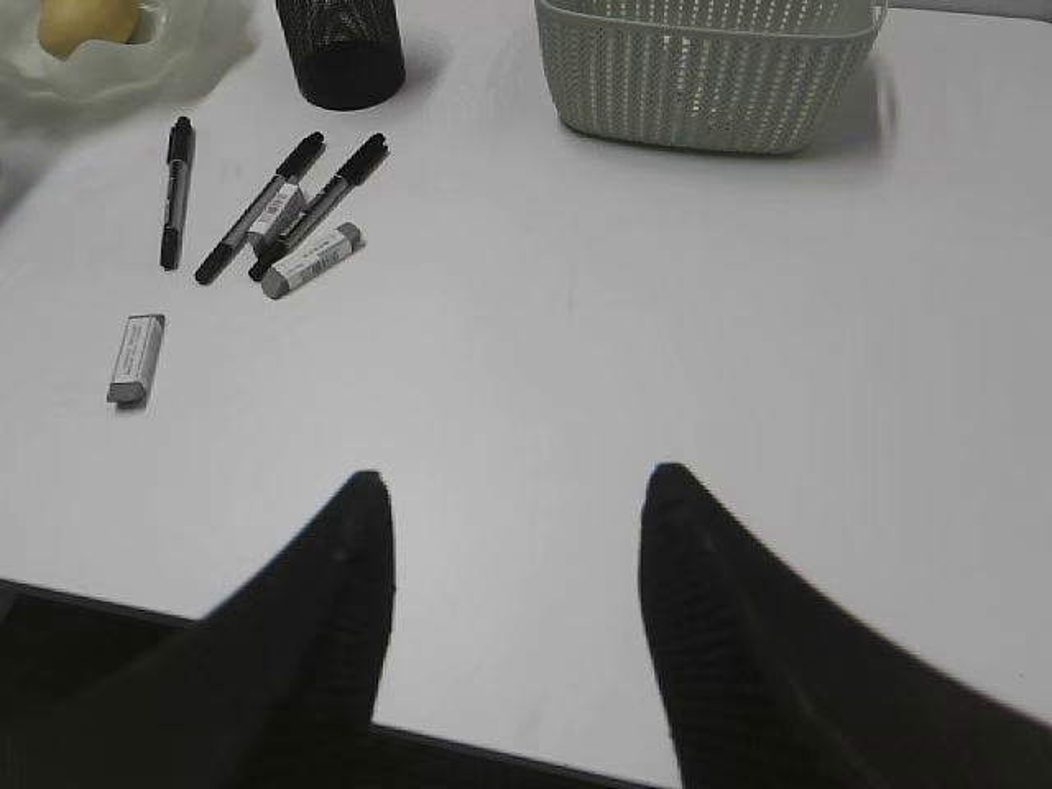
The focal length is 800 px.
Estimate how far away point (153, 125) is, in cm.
53.2
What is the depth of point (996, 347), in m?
0.404
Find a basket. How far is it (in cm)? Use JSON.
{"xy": [714, 74], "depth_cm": 45.0}
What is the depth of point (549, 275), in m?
0.442
